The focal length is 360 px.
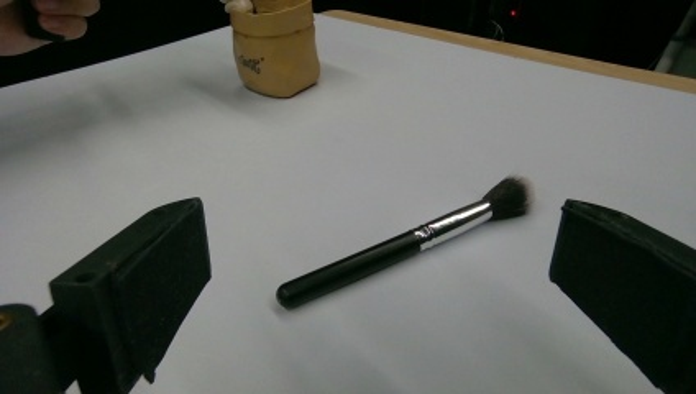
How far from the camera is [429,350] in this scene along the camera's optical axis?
149 millimetres

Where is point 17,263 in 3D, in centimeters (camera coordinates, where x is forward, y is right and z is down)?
(20.3, -18.9, 3.8)

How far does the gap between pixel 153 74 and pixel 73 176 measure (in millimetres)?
191

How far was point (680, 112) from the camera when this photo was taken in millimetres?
277

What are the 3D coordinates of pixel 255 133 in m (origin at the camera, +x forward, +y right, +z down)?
(0.295, -0.076, -0.052)

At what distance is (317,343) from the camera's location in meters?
0.154

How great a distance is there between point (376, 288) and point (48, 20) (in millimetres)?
327

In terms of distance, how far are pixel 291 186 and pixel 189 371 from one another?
0.124 meters

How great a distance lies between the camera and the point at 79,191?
0.821ft

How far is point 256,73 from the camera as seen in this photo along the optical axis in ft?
1.085

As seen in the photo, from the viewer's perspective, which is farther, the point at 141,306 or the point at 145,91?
the point at 145,91

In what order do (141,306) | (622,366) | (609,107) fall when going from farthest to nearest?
(609,107)
(622,366)
(141,306)

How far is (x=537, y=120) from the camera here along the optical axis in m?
0.282

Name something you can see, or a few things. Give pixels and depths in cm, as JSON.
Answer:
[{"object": "tan cup", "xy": [274, 48], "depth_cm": 31.1}, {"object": "brush", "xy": [406, 242], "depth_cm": 17.8}]

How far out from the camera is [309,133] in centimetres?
28.9

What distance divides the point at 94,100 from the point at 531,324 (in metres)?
0.426

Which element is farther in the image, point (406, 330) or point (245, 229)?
point (245, 229)

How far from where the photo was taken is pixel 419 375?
5.57 inches
